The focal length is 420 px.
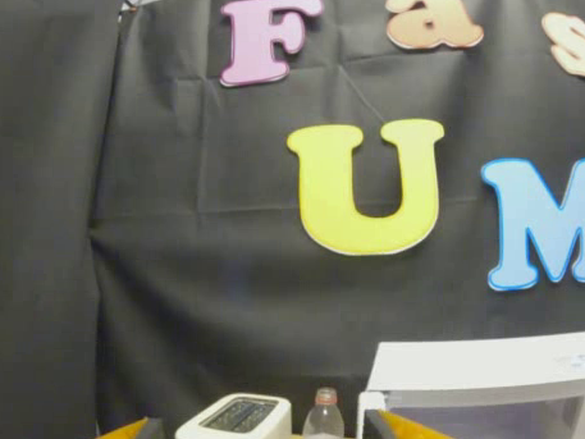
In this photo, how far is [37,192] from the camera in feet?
2.47

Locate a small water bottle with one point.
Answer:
(319,428)

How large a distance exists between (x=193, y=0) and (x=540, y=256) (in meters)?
1.27

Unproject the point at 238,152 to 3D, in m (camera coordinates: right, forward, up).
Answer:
(-0.126, 0.951, 0.180)

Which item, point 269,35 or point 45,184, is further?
point 269,35

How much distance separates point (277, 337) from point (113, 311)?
40.3 cm

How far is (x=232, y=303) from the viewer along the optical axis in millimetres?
865

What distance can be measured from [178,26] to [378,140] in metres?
0.74

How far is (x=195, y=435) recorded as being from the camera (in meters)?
0.49

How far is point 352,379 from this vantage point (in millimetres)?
809

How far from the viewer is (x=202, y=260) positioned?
890mm

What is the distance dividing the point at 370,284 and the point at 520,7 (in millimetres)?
980

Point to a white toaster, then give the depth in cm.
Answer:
(233, 434), 50.1 cm

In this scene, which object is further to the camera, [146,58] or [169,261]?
[146,58]

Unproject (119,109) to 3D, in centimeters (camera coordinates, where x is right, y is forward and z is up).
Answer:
(-47.1, 102.4, 35.2)

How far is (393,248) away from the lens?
834 millimetres

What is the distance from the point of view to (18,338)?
0.64 metres

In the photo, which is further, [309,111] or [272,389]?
[309,111]

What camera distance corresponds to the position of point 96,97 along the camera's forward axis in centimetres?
95.9
